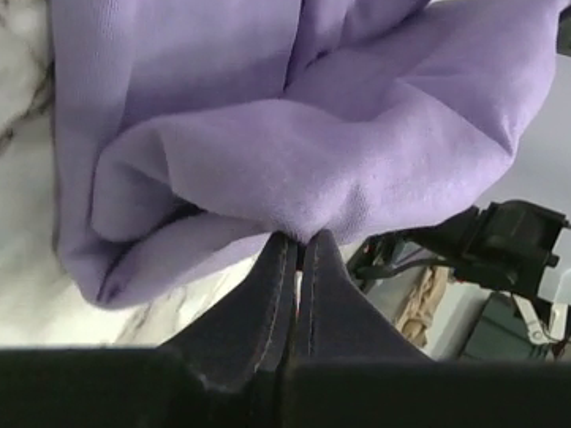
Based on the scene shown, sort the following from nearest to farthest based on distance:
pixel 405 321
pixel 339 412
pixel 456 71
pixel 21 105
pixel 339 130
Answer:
pixel 339 412 → pixel 21 105 → pixel 339 130 → pixel 456 71 → pixel 405 321

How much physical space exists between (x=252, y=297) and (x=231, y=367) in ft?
0.095

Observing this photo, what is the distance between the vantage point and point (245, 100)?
0.209 meters

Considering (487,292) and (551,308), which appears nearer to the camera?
(551,308)

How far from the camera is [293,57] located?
0.229m

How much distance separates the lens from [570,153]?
0.836 meters

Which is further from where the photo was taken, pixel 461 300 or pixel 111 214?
pixel 461 300

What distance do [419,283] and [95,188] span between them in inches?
35.05

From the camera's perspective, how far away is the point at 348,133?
16.2 centimetres

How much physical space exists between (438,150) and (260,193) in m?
0.063

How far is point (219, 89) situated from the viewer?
194 millimetres

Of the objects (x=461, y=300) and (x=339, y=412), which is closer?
(x=339, y=412)

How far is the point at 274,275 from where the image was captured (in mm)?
110

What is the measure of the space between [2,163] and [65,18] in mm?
37

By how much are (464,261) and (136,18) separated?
0.497 m

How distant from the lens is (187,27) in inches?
6.55

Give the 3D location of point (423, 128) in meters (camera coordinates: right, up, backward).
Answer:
(0.040, 0.025, -0.177)

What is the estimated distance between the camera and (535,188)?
0.893 metres

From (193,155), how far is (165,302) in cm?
12.0

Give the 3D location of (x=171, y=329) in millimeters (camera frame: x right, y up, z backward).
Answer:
(-48, -49, -273)

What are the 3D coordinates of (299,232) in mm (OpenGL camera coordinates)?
(3, -4, -140)

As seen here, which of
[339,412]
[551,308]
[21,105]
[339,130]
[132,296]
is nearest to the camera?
[339,412]

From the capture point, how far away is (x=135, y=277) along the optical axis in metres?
0.181
